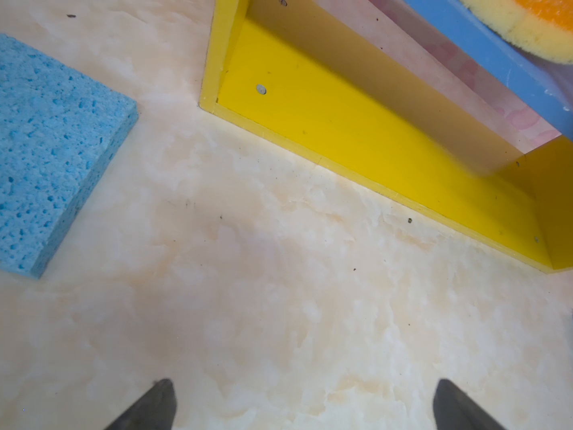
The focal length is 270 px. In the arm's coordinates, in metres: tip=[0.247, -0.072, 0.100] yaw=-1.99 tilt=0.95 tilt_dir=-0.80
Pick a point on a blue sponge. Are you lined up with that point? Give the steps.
Blue sponge: at (29, 127)
Spot straight below the gripper: (231, 381)
Error right in the image ~ -0.129 m
Error up in the image ~ 0.125 m
Image right, in the arm's axes = (cos(yaw), sin(yaw)) = (cos(-1.99), sin(-1.99)) = (-0.407, -0.913)
Image up, in the arm's axes = (-sin(yaw), cos(yaw)) = (0.913, -0.407)
Move = error right * image right + error up * image up = -0.129 * (-0.407, -0.913) + 0.125 * (0.913, -0.407) = (0.167, 0.067) m
New position = tip + move = (0.247, -0.072) + (0.167, 0.067) = (0.414, -0.005) m
Length of the move = sqrt(0.167**2 + 0.067**2) = 0.180 m
Lined up (within 0.02 m)? 0.180 >= 0.02, so no
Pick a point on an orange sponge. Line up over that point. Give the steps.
Orange sponge: at (557, 29)
Spot straight below the gripper: (231, 381)
Error right in the image ~ 0.129 m
Error up in the image ~ 0.172 m
Image right, in the arm's axes = (cos(yaw), sin(yaw)) = (cos(-1.99), sin(-1.99)) = (-0.407, -0.913)
Image up, in the arm's axes = (-sin(yaw), cos(yaw)) = (0.913, -0.407)
Move = error right * image right + error up * image up = 0.129 * (-0.407, -0.913) + 0.172 * (0.913, -0.407) = (0.105, -0.188) m
New position = tip + move = (0.247, -0.072) + (0.105, -0.188) = (0.352, -0.260) m
Length of the move = sqrt(0.105**2 + (-0.188)**2) = 0.215 m
Lined up before moving (within 0.02 m)? 0.215 >= 0.02, so no
